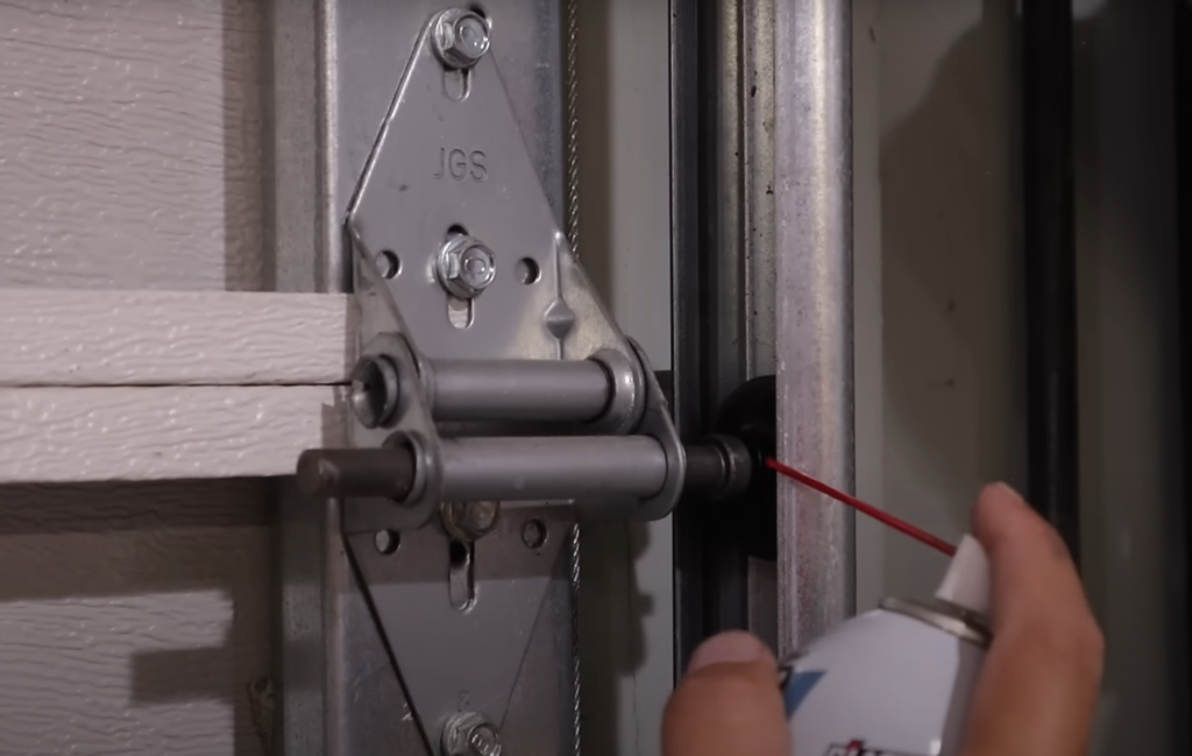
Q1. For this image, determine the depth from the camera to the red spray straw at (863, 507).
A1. around 38.1 cm

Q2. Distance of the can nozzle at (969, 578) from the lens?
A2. around 34.6 cm

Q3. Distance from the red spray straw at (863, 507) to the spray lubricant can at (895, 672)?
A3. around 6.1 cm

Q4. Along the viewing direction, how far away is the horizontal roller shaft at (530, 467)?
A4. around 36.2 cm

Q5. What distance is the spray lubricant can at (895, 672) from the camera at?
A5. around 32.9 cm

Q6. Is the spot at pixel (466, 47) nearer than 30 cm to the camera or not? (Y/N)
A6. N

